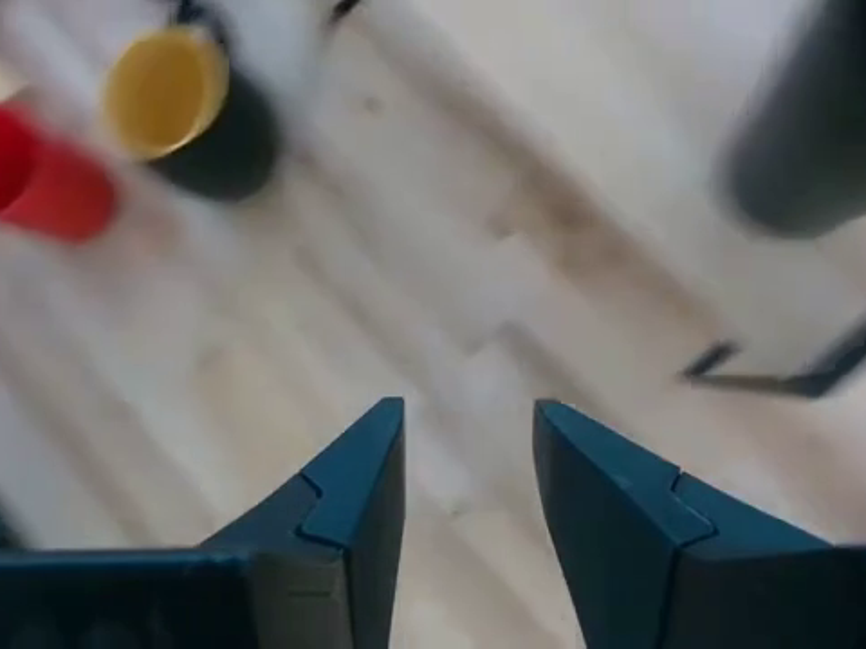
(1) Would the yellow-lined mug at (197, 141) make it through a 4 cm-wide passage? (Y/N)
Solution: N
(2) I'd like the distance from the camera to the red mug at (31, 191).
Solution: 40.3 cm
